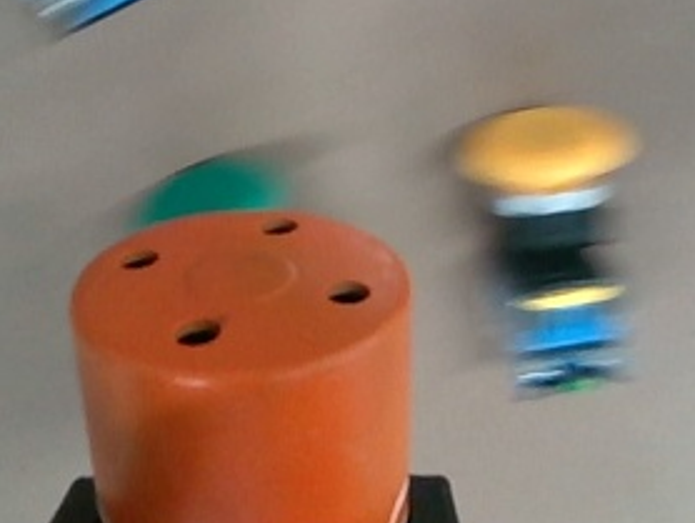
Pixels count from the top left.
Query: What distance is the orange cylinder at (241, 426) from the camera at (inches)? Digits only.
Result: 4.4
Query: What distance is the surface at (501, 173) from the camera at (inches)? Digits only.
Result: 9.9
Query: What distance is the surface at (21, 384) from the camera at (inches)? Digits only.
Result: 11.7
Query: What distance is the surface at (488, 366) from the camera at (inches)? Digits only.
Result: 12.7
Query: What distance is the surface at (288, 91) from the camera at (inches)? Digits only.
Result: 10.4
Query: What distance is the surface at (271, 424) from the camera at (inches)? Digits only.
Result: 4.4
